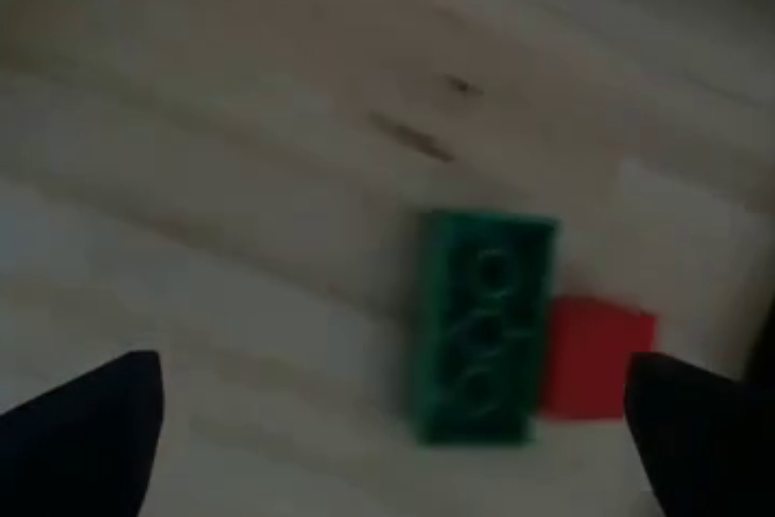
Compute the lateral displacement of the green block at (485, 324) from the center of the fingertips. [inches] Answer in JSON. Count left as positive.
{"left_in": -1.2}

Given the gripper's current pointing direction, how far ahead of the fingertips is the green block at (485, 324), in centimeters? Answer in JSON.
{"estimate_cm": 8.0}

